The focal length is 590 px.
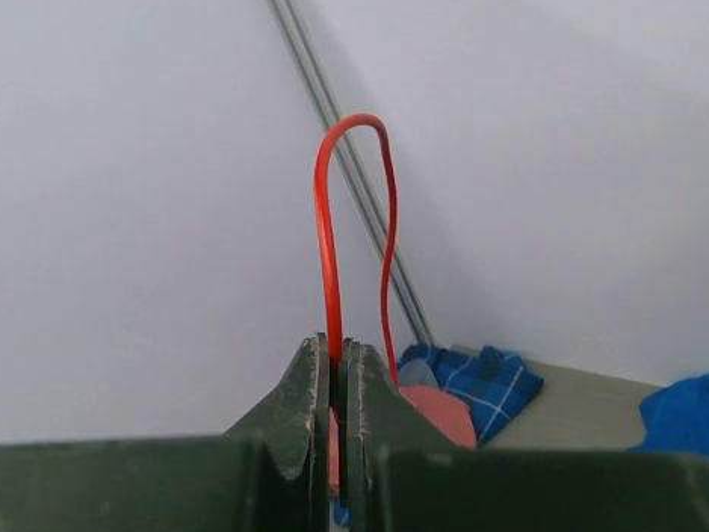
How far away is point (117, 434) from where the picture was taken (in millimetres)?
809

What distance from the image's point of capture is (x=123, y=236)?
2.622 ft

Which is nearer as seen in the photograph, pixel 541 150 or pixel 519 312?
pixel 541 150

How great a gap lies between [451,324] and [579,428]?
33.4 cm

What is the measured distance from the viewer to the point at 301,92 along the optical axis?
38.41 inches

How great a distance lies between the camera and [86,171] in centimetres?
76.3

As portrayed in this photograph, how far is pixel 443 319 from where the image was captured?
3.799 ft

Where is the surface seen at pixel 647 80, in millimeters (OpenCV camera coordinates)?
(324, -205, 656)

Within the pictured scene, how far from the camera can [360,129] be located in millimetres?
993

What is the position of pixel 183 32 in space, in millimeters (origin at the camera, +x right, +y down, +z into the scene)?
(-240, -328, 837)

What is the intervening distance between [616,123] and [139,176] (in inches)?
24.22

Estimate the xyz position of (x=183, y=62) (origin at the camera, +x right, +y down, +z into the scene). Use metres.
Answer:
(-0.241, -0.287, 0.841)

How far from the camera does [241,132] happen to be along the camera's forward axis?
0.91m

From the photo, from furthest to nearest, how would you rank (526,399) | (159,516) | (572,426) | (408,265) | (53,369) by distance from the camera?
(408,265) > (526,399) > (572,426) > (53,369) > (159,516)

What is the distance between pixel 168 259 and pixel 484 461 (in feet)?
2.81

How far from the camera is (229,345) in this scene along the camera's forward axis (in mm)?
918

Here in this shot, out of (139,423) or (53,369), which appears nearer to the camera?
(53,369)

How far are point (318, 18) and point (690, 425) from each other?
780 millimetres

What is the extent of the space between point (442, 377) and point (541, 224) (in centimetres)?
32.5

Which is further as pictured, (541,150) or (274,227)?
(274,227)

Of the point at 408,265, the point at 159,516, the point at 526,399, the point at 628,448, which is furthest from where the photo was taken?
the point at 408,265

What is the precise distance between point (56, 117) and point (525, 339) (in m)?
0.80

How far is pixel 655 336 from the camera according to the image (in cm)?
84.9
